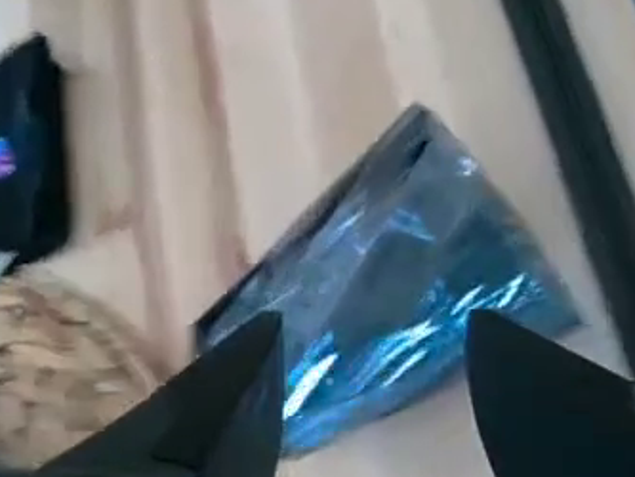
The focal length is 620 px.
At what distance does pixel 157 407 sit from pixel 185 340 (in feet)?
0.748

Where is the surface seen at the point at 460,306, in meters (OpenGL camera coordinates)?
(0.039, -0.018, -0.168)

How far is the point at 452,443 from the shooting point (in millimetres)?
232

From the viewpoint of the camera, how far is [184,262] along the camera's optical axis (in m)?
0.302

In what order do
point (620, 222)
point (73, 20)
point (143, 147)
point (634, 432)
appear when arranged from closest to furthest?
point (634, 432)
point (620, 222)
point (143, 147)
point (73, 20)

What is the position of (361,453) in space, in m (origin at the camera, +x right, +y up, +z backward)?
(0.017, -0.086, -0.245)

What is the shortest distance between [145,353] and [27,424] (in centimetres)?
7.1

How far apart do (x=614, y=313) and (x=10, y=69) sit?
33.7 cm

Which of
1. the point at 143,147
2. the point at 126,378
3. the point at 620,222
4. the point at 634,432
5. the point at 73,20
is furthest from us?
the point at 73,20

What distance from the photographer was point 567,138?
0.235m

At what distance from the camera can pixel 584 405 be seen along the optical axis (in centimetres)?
7.0

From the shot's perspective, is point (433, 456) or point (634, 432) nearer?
point (634, 432)

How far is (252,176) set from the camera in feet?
0.976

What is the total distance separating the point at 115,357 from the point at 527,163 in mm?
206

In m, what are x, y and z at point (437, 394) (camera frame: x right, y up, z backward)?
(0.046, -0.060, -0.238)

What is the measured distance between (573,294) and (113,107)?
0.259 m

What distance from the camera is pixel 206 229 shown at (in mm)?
301

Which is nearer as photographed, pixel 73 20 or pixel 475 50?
pixel 475 50

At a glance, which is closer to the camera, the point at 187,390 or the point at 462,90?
the point at 187,390

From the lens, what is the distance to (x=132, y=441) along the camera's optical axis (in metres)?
0.061

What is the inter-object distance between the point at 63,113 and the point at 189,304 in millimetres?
147

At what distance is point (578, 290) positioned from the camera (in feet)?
0.746

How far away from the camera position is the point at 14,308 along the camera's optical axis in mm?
325
